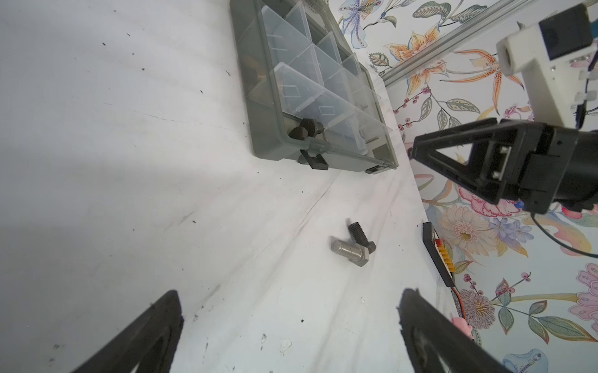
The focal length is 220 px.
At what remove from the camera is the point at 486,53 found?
2.078ft

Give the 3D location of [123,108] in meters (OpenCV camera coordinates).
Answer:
(-0.119, -0.050, 0.145)

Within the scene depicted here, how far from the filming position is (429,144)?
22.3 cm

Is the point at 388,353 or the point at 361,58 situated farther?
the point at 361,58

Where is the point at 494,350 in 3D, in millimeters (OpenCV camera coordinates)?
(504, 395, 608)

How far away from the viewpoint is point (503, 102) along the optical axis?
0.609m

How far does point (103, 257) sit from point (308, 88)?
0.212 meters

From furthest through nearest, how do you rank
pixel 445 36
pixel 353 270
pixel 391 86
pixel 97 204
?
1. pixel 391 86
2. pixel 445 36
3. pixel 353 270
4. pixel 97 204

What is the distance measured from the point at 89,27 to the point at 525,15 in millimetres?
918

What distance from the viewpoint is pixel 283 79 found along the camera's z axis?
0.211 metres

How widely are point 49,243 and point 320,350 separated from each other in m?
0.214

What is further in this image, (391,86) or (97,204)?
(391,86)

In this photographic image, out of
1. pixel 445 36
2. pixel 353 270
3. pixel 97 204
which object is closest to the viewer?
pixel 97 204

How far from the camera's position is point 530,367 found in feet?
1.862

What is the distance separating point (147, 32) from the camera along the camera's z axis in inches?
6.71

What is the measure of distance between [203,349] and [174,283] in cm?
4.4

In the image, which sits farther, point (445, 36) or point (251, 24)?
point (445, 36)

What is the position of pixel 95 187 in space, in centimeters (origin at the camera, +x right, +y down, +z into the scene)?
(-11.7, 0.0, 12.4)

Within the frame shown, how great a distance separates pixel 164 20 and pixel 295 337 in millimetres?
285

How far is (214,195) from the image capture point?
178mm

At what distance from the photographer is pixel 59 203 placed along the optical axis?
0.365 feet

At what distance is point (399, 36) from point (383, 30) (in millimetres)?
63

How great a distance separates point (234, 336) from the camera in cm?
16.0
